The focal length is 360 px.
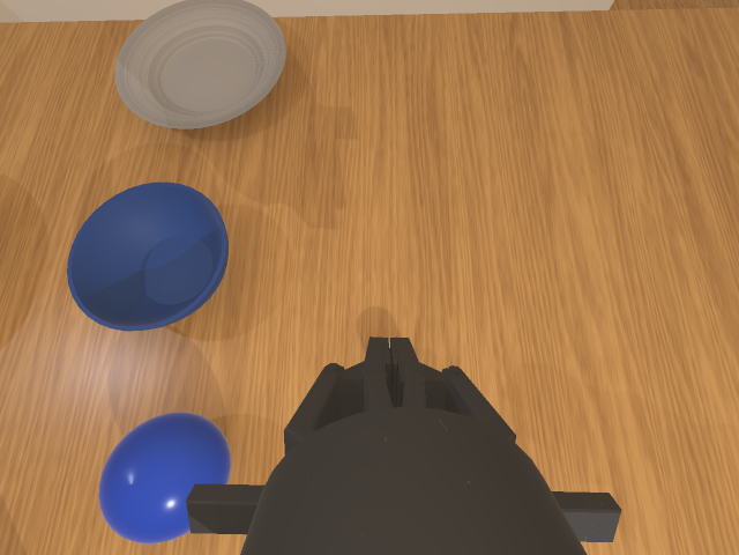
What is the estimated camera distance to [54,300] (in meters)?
0.279

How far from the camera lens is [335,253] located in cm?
28.4

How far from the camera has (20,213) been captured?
0.303 meters

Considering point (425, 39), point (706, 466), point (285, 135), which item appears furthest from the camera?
point (425, 39)

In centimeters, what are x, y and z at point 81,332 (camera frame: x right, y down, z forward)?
(-21.7, 4.1, 27.1)

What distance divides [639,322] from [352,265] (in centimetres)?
21.5

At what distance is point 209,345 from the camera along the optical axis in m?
0.265

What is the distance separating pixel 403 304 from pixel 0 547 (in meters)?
0.306

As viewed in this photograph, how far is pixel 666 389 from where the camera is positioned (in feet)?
0.811

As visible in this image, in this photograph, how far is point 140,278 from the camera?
278 millimetres

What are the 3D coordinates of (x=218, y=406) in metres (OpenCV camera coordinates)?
(-0.106, 0.090, 0.252)

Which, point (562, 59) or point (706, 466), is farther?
point (562, 59)

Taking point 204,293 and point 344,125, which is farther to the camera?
point 344,125

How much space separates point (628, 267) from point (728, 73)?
22.6cm

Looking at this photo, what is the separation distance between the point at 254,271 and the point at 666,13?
462mm

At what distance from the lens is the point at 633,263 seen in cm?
27.5

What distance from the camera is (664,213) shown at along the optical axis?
0.287 meters
